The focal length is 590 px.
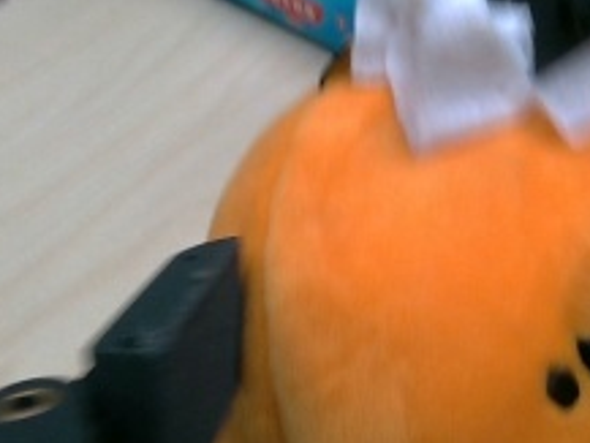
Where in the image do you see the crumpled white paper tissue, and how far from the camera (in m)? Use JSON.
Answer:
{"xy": [447, 33], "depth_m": 0.102}

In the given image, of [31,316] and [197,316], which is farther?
[31,316]

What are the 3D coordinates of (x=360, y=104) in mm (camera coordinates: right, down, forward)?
(11, -20, 100)

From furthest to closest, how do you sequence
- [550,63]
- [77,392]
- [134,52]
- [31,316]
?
[134,52] > [31,316] > [550,63] > [77,392]

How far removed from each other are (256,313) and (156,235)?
0.160 metres

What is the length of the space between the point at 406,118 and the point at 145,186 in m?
0.179

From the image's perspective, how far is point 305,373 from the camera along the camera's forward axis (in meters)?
0.084

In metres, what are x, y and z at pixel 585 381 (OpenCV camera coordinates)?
(0.043, 0.024, 0.082)

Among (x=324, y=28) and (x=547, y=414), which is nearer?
(x=547, y=414)

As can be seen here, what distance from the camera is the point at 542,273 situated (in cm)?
8.5

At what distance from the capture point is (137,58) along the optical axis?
349 mm

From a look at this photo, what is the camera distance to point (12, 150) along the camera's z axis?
11.60 inches

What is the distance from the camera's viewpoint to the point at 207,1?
0.397 m

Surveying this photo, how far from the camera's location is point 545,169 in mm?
107

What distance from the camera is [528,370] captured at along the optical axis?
0.266ft

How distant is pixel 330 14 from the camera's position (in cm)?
31.2

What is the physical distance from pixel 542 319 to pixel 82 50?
337 millimetres

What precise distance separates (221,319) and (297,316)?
11mm
